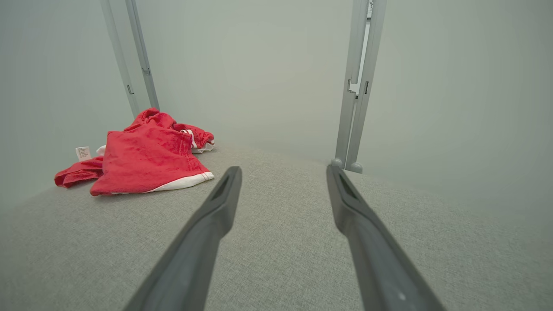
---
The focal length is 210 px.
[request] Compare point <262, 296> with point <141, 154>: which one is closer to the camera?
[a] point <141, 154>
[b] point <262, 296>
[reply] b
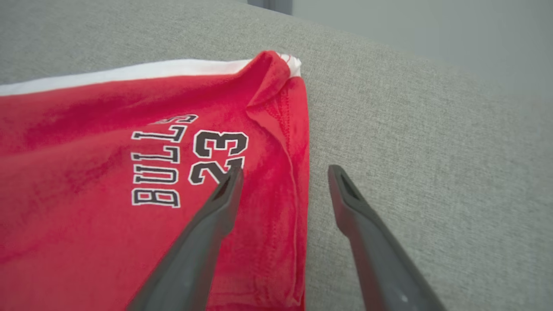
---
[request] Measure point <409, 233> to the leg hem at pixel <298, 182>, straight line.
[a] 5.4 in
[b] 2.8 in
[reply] b
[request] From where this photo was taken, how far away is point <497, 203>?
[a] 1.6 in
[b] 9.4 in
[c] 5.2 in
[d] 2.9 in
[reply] c
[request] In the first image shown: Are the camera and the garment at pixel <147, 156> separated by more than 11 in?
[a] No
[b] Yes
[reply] b
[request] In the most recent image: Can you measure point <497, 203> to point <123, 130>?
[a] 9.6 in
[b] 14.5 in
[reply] a
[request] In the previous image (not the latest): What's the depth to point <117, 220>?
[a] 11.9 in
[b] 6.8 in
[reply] a
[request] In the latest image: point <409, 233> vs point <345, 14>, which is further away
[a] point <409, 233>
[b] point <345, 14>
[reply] b
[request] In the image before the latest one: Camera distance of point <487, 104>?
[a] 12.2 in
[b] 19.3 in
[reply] b
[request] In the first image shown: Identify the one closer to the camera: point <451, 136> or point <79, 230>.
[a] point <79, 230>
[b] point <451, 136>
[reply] a
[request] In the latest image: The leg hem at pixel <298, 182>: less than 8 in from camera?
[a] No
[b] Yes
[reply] b
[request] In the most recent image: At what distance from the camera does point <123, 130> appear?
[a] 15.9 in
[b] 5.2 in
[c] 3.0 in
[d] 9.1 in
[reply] b
